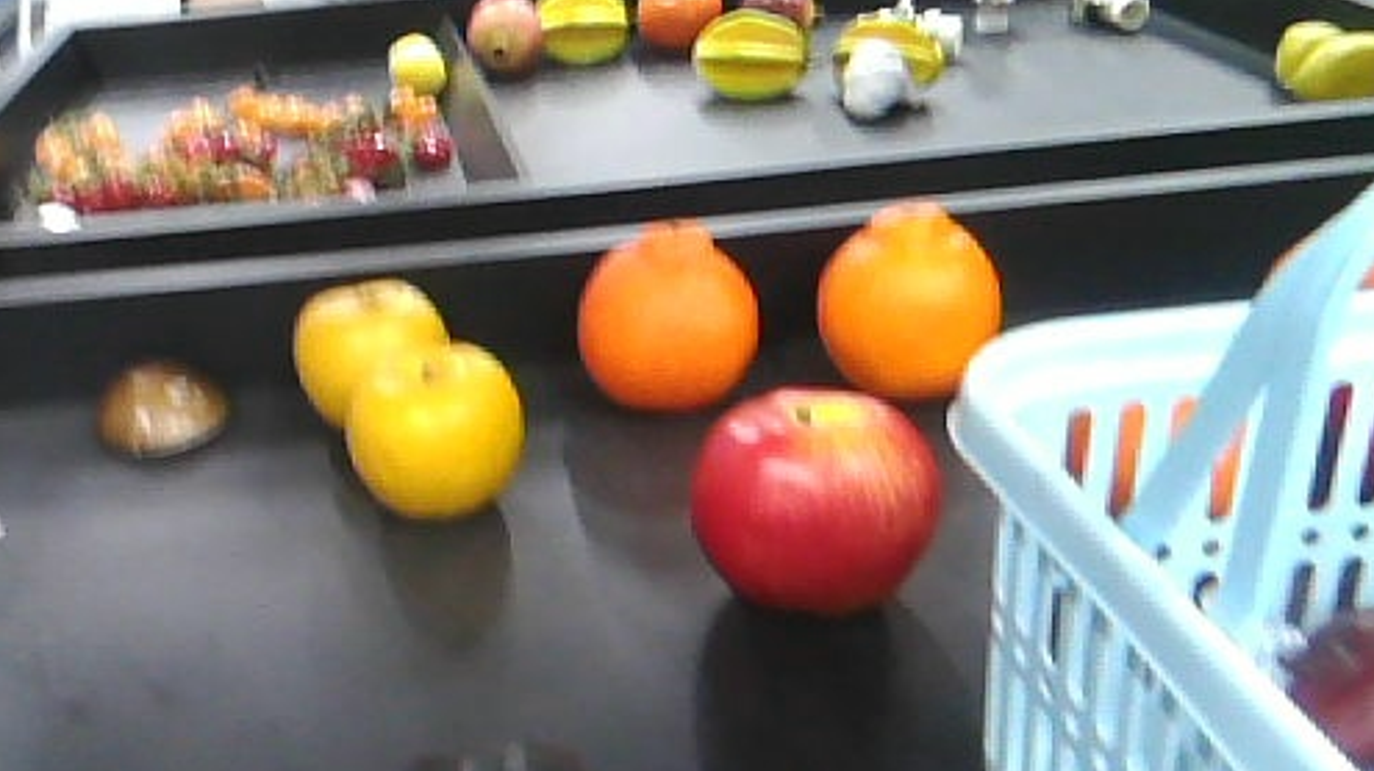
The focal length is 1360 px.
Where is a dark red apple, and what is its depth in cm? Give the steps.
Position in the image: (503, 31)
Opposite edges: (467, 33), (542, 33)
Size in the image = 542 - 467 = 75 px
Physical size ≈ 7.9 cm
Depth = focal length × physical size / size in the image = 1360 × 7.9 / 75 = 143.3 cm
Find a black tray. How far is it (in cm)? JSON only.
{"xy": [625, 142], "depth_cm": 121.4}
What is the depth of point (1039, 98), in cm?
123.8
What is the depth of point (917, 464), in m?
0.531
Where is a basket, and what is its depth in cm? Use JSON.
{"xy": [1194, 470], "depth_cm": 30.3}
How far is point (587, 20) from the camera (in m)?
1.467
